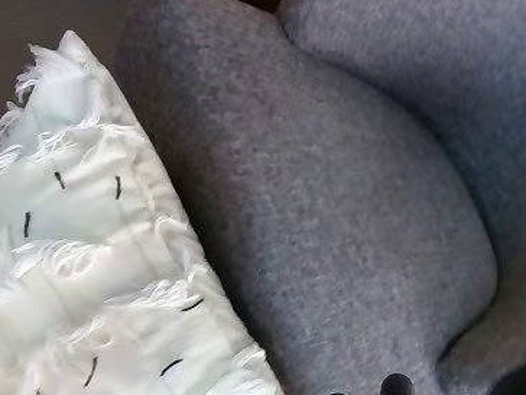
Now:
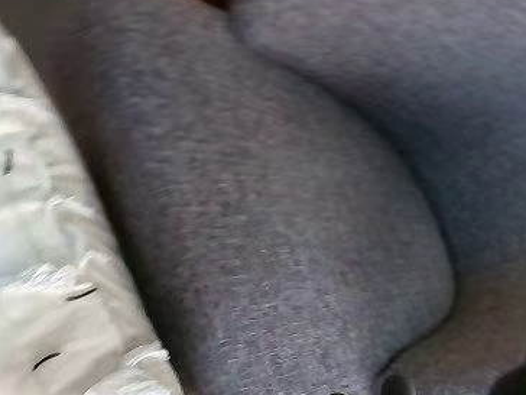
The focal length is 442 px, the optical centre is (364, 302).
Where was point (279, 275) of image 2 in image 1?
[351, 273]
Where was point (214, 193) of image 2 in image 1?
[289, 200]
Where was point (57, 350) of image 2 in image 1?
[179, 357]
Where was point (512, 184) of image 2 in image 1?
out of view
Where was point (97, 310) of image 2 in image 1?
[206, 318]
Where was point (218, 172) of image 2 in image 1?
[291, 180]
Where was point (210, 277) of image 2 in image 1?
[294, 279]
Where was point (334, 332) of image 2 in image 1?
[401, 322]
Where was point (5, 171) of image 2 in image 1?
[116, 196]
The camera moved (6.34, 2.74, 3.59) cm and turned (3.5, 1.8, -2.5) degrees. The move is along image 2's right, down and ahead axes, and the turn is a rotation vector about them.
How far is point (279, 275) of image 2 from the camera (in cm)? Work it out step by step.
Same point in image 1: (351, 273)
Lens distortion: small
Corrected for the turn = (351, 273) rotated by (-3.5, -1.8, 2.5) degrees = (338, 299)
Parallax in x = 338 - 279 = 59 px
Pixels from centre = 338 - 364 = -26 px
Depth = (focal length × move right - pixels from centre × move ahead) / parallax = (442 × 6.34 - (-26) × 3.59) / 59 = (2802.28 - (-93.34)) / 59 = 2895.62 / 59 = 49.1 cm
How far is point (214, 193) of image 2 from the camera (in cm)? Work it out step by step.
Same point in image 1: (289, 200)
Lens distortion: small
Corrected for the turn = (289, 200) rotated by (-3.5, -1.8, 2.5) degrees = (280, 224)
Parallax in x = 280 - 214 = 66 px
Pixels from centre = 280 - 364 = -84 px
Depth = (focal length × move right - pixels from centre × move ahead) / parallax = (442 × 6.34 - (-84) × 3.59) / 66 = (2802.28 - (-301.56)) / 66 = 3103.84 / 66 = 47.0 cm
